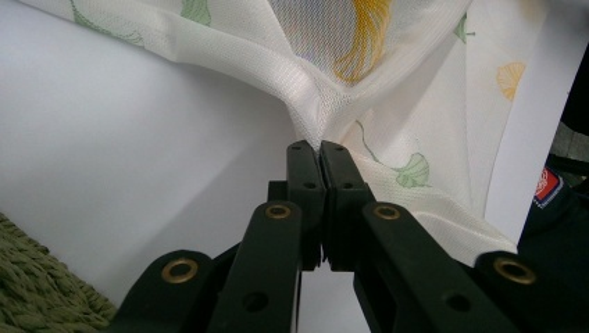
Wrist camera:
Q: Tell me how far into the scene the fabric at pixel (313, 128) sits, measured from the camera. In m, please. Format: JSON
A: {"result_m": 0.120}
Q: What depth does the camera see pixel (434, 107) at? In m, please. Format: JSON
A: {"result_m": 0.193}
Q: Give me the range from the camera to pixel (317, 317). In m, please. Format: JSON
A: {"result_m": 0.132}
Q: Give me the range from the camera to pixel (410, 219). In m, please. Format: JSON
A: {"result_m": 0.072}
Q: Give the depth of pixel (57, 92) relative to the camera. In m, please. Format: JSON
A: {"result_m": 0.130}
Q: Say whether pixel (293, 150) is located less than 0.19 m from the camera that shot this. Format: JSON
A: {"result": true}
